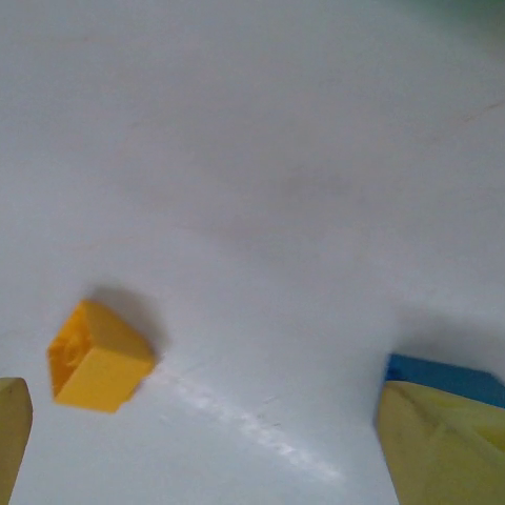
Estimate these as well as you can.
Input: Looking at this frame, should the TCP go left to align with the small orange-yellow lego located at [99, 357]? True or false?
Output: True.
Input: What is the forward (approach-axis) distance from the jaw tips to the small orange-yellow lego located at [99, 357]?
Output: About 5cm.
